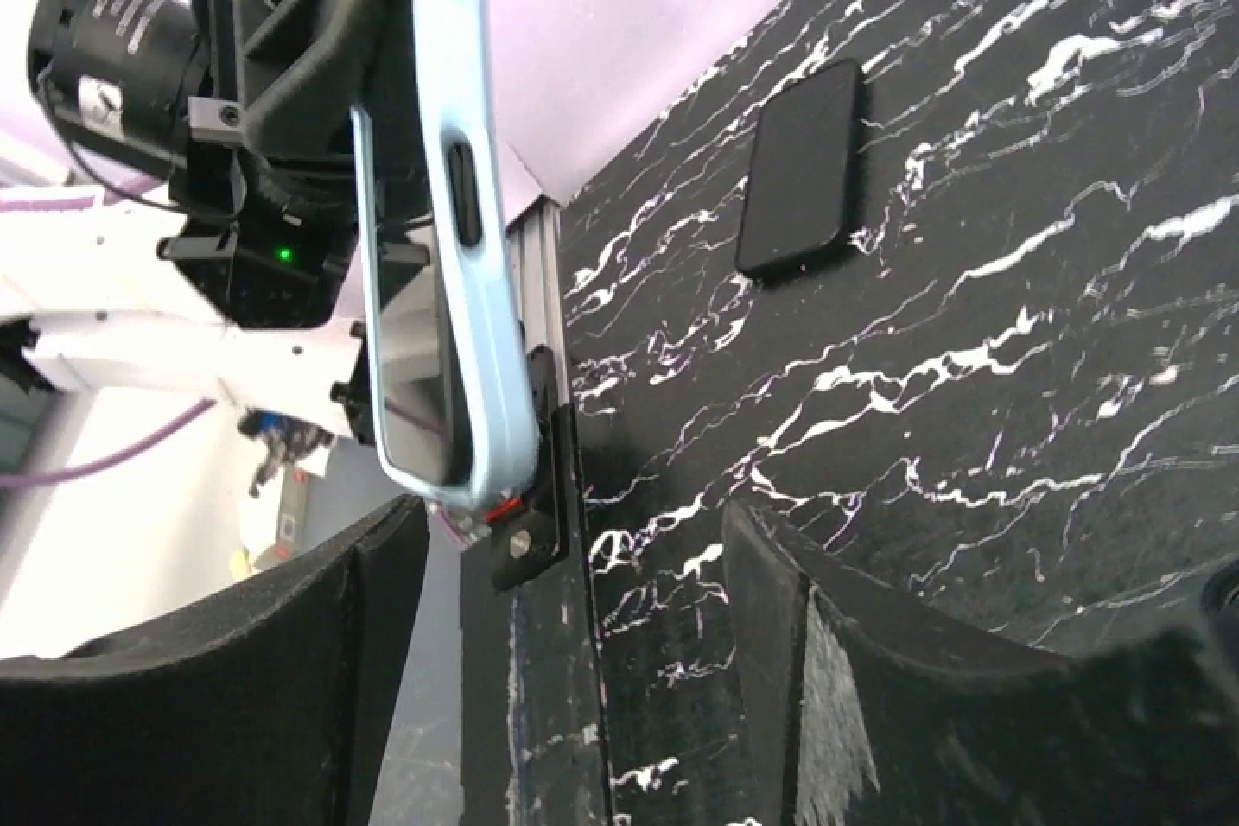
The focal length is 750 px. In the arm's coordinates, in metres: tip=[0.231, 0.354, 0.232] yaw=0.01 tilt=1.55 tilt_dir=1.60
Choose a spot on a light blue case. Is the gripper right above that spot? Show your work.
Light blue case: pixel (465, 284)
Where the gripper would land: (571, 511)
Offset right in the picture ≈ 0.020 m (as if seen from straight overhead; perspective puts the point's pixel left of the landing spot)
Offset up in the picture ≈ 0.016 m
Picture right, in the arm's axes = (cos(yaw), sin(yaw)) = (cos(0.01), sin(0.01)) = (1.000, 0.010)
Picture up, in the arm's axes = (-sin(yaw), cos(yaw)) = (-0.010, 1.000)
Move = offset right * picture right + offset up * picture up = 0.020 * (1.000, 0.010) + 0.016 * (-0.010, 1.000) = (0.020, 0.016) m
Goal = tip + move = (0.231, 0.354) + (0.020, 0.016) = (0.251, 0.370) m
Distance to move = sqrt(0.020^2 + 0.016^2) = 0.026 m
Lined up (within 0.02 m)? 0.026 >= 0.02, so no
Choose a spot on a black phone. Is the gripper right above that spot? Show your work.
Black phone: pixel (800, 203)
Where the gripper would land: (571, 511)
Offset right in the picture ≈ -0.007 m (as if seen from straight overhead; perspective puts the point's pixel right of the landing spot)
Offset up in the picture ≈ 0.303 m
Picture right, in the arm's axes = (cos(yaw), sin(yaw)) = (cos(0.01), sin(0.01)) = (1.000, 0.010)
Picture up, in the arm's axes = (-sin(yaw), cos(yaw)) = (-0.010, 1.000)
Move = offset right * picture right + offset up * picture up = -0.007 * (1.000, 0.010) + 0.303 * (-0.010, 1.000) = (-0.010, 0.303) m
Goal = tip + move = (0.231, 0.354) + (-0.010, 0.303) = (0.221, 0.657) m
Distance to move = sqrt((-0.010)^2 + 0.303^2) = 0.303 m
Lined up (within 0.02 m)? 0.303 >= 0.02, so no
